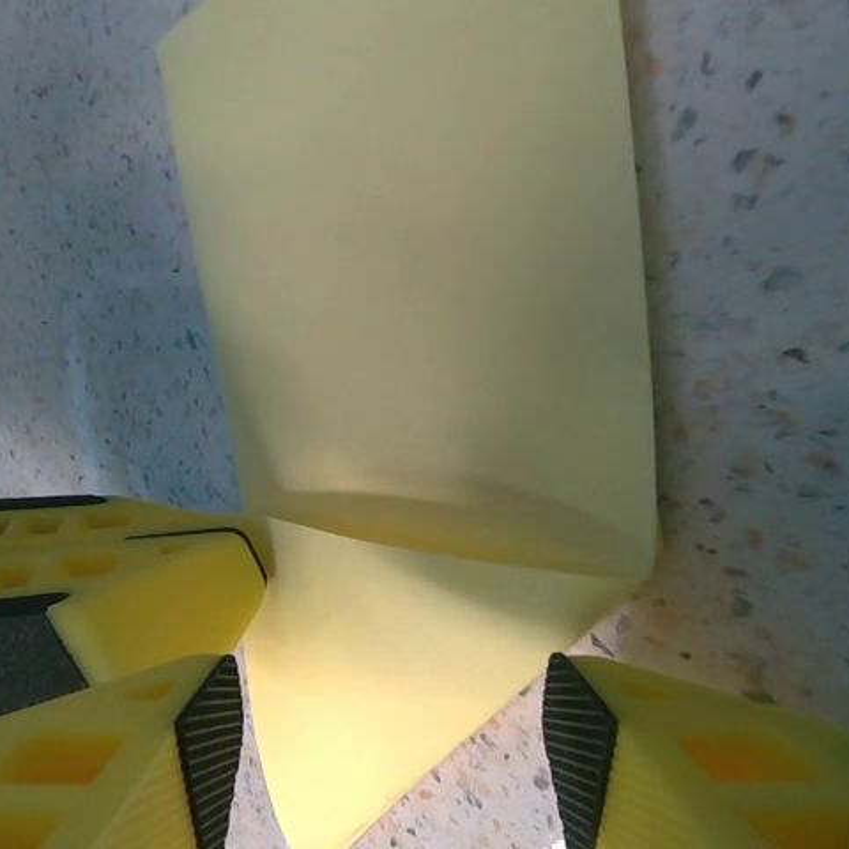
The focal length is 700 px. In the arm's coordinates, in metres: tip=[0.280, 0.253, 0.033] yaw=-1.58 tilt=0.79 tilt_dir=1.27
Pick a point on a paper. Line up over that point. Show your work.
Paper: pixel (409, 177)
Spot straight below the gripper: (495, 622)
Gap right in the image ≈ -0.018 m
Gap up in the image ≈ 0.067 m
Image right, in the arm's axes = (cos(yaw), sin(yaw)) = (cos(-1.58), sin(-1.58)) = (-0.009, -1.000)
Image up, in the arm's axes = (-sin(yaw), cos(yaw)) = (1.000, -0.009)
Move = gap right × image right + gap up × image up = -0.018 × (-0.009, -1.000) + 0.067 × (1.000, -0.009) = (0.067, 0.017) m
New position = tip + move = (0.280, 0.253) + (0.067, 0.017) = (0.347, 0.270) m
Length of the move = √(0.067² + 0.017²) = 0.069 m
Lined up to begin with (within 0.02 m)? 0.069 ≥ 0.02, so no
